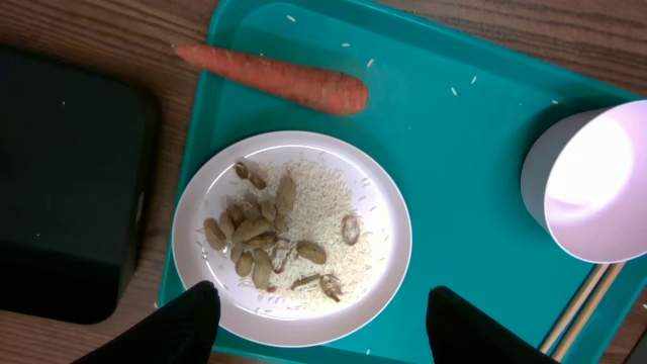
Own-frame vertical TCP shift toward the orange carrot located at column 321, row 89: Up.
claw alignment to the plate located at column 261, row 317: Left 5.5 cm and down 16.1 cm.
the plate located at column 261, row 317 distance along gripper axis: 13.5 cm.
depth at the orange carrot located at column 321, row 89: 21.7 cm.
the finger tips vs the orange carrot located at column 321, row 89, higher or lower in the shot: Lower.
